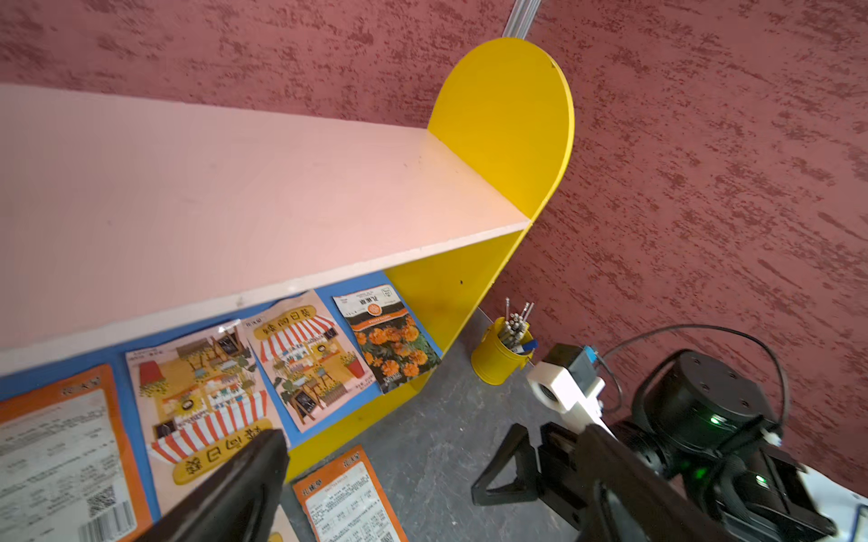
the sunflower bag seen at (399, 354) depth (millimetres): 472
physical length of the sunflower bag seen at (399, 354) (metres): 0.167
